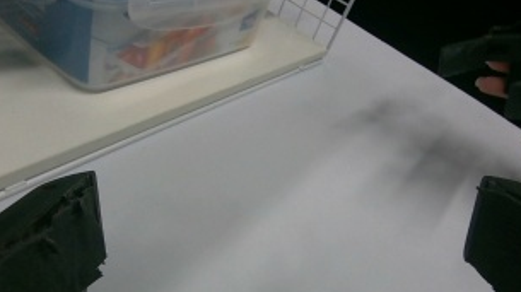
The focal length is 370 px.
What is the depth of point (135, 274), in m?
0.171
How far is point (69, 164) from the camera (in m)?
0.197
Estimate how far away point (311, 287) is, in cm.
19.7
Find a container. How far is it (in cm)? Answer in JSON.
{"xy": [122, 24], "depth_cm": 20.6}
